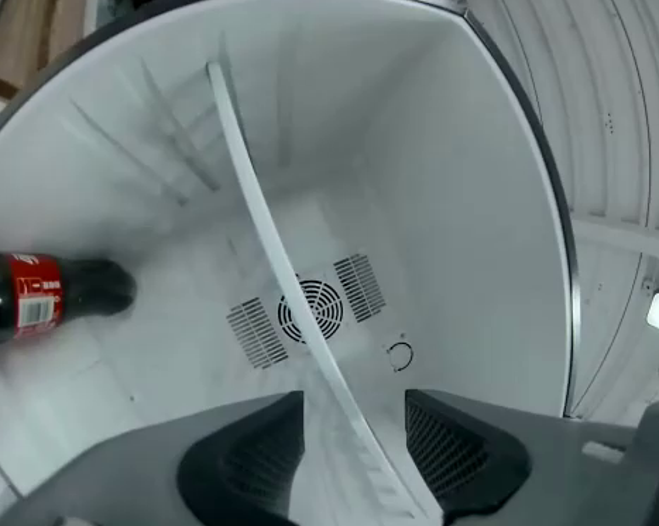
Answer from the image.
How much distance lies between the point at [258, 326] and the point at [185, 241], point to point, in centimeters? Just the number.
13.1
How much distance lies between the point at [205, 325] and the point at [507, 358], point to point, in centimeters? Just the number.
32.2
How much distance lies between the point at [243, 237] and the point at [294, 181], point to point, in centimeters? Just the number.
8.8
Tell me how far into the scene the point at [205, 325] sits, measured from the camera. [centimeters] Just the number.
23.1
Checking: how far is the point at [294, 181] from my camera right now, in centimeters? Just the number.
24.9
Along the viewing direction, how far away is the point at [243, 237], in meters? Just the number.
0.243
